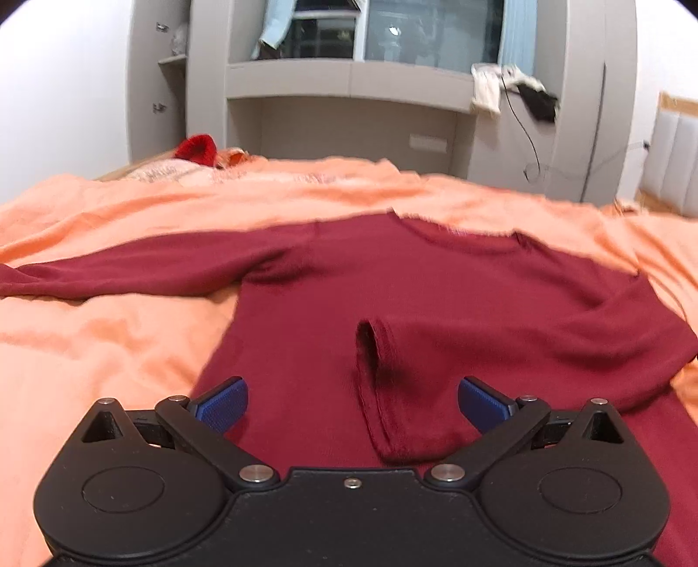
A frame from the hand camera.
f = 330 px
Question: How far does the point at (378, 25) lie from the point of view of this shot? Answer in cm.
Answer: 181.9

Question: Check if the point at (255, 81) is closer to camera than the point at (194, 356). (yes/no)
Answer: No.

Question: Please report the distance between the lens and the point at (566, 72). Answer in cm.
Answer: 119.9

Question: What's the depth to the point at (341, 124)? Answer in cm.
Answer: 200.5

Question: What's the 3D distance the point at (566, 72) to the point at (194, 356)? Answer in cm.
Answer: 209.2

Question: I want to know how far the point at (135, 246) is from the camera. Answer in cm.
Answer: 31.4

Question: Tell me how far into the scene the point at (447, 333) sits, measured from the camera. Answer in cm.
Answer: 20.0

Question: How long would a straight line from the point at (341, 124) to the point at (378, 25) be? Answer in cm.
Answer: 94.1

